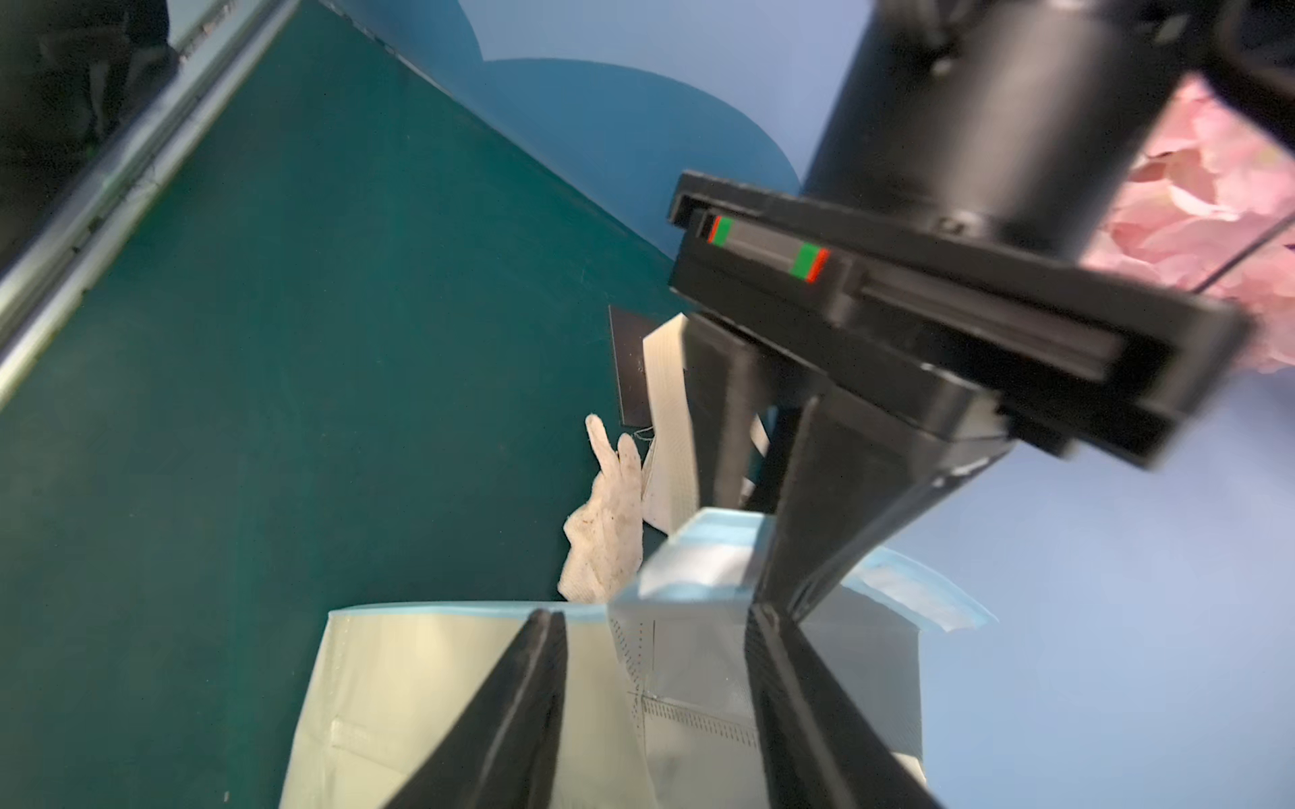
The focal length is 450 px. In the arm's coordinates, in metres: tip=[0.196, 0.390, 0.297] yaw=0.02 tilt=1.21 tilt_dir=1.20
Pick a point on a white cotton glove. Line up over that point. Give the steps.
White cotton glove: at (604, 526)
Spot straight below the gripper: (300, 676)
Error right in the image ≈ 0.207 m
Error up in the image ≈ 0.125 m
Image right, in the arm's axes = (cos(yaw), sin(yaw)) = (cos(0.02), sin(0.02)) = (1.000, 0.020)
Image up, in the arm's axes = (-sin(yaw), cos(yaw)) = (-0.020, 1.000)
Move = error right * image right + error up * image up = 0.207 * (1.000, 0.020) + 0.125 * (-0.020, 1.000) = (0.204, 0.129) m
New position = tip + move = (0.196, 0.390) + (0.204, 0.129) = (0.400, 0.519) m
Length of the move = sqrt(0.204^2 + 0.129^2) = 0.241 m
Already lined up (within 0.02 m)? 0.241 >= 0.02, so no
